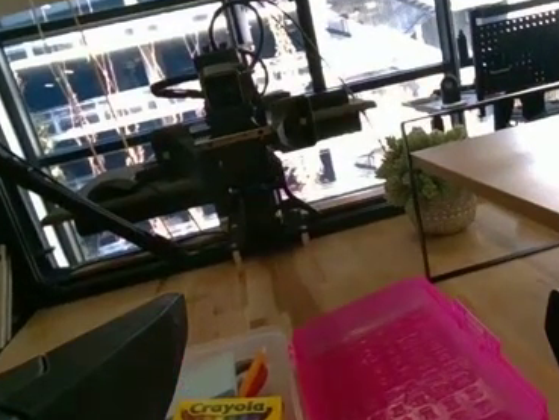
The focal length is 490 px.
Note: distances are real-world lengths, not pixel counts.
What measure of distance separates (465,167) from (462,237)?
0.836ft

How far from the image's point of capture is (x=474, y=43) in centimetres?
240.0

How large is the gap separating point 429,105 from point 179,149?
2.600m

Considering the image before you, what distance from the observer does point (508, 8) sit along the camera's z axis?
234.8 centimetres

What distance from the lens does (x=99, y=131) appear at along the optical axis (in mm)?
3512

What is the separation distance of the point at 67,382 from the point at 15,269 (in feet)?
2.510

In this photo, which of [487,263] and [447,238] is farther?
[447,238]

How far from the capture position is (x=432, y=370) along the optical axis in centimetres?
37.5

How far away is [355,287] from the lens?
574 millimetres

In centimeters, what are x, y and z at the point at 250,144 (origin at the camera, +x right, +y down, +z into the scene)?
(-3.2, -7.7, 59.4)

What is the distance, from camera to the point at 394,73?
10.628ft

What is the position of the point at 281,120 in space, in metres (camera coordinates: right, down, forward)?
(0.004, -0.106, 0.593)

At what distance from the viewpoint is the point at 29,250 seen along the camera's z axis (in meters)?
0.756

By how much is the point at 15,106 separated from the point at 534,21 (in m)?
3.264

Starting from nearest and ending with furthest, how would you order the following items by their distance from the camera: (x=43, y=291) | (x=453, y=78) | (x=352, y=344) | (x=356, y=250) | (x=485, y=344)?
1. (x=485, y=344)
2. (x=352, y=344)
3. (x=356, y=250)
4. (x=43, y=291)
5. (x=453, y=78)

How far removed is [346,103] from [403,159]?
2.010ft

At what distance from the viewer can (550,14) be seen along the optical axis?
237.4cm

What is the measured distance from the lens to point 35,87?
3485 mm

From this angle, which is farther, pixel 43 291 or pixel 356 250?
pixel 43 291

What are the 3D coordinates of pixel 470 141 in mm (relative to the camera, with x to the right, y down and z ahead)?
(204, -73, 509)

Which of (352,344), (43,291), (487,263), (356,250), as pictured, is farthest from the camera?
(43,291)

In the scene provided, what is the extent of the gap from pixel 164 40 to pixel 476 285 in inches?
129.55

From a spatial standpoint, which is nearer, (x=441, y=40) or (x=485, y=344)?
(x=485, y=344)
